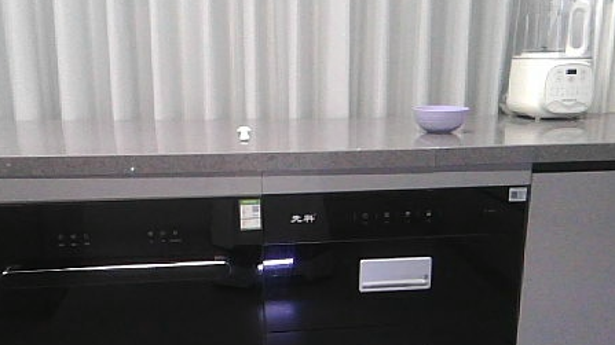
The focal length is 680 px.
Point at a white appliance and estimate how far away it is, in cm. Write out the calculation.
Position in the image: (551, 68)
Edges: (514, 47), (591, 53)
Apparent span = √((591 - 514)² + (53 - 47)²) = 77 px
Real span ≈ 21.1 cm
Distance = focal length · real span / apparent span = 680 · 21.1 / 77 = 186.3 cm
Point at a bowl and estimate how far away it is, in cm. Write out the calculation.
Position in the image: (435, 118)
Edges: (416, 118), (464, 118)
Apparent span = 464 - 416 = 48 px
Real span ≈ 11.0 cm
Distance = focal length · real span / apparent span = 680 · 11.0 / 48 = 155.8 cm
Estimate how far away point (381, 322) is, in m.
1.522
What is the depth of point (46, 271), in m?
1.359
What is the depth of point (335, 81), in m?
1.972
